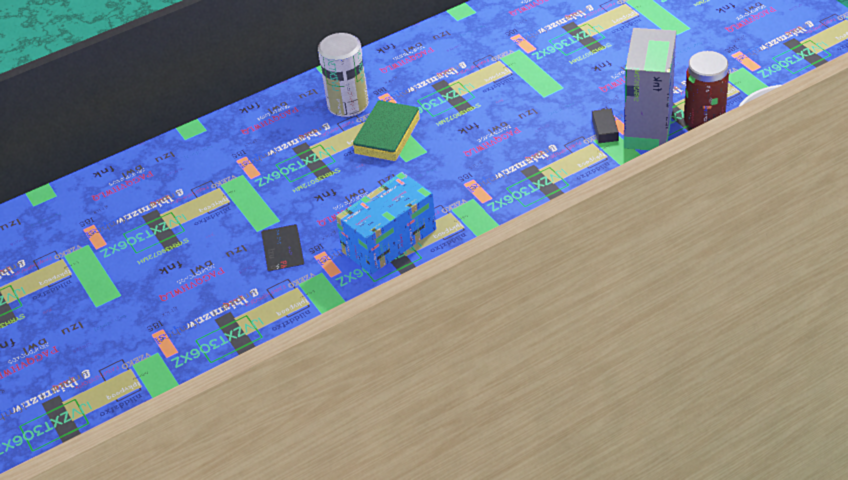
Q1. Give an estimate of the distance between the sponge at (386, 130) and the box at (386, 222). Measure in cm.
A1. About 26 centimetres.

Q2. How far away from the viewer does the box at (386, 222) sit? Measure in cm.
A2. About 198 centimetres.

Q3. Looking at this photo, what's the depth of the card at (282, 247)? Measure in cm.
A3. About 206 centimetres.

